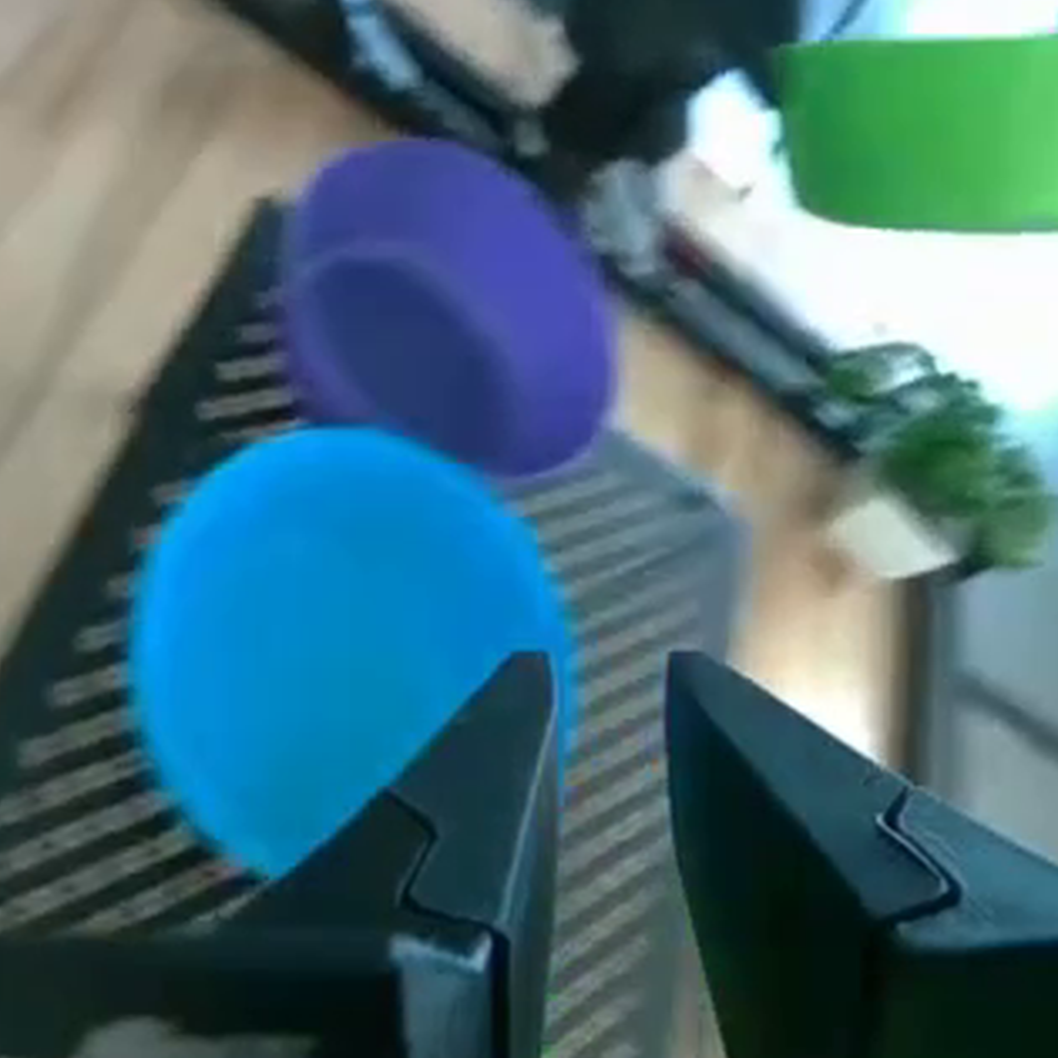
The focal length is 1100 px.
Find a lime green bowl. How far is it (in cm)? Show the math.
Pixel: (952, 132)
Edges: (1000, 37), (1005, 229)
Apparent size = √((1005 - 1000)² + (229 - 37)²) = 192 px
Real size ≈ 4.3 cm
Depth = focal length · real size / apparent size = 1100 · 4.3 / 192 = 24.6 cm
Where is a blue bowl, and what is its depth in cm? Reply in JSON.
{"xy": [347, 586], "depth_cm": 32.1}
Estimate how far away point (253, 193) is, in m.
0.562
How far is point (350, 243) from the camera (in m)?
0.376
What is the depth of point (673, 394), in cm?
69.9
